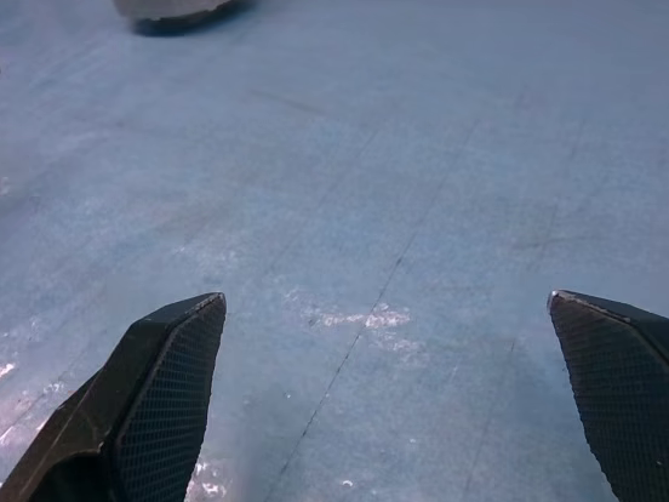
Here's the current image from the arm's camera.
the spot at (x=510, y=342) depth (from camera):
13.1 cm
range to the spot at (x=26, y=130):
25.7 cm
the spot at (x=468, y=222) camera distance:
16.6 cm
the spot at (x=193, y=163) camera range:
21.3 cm
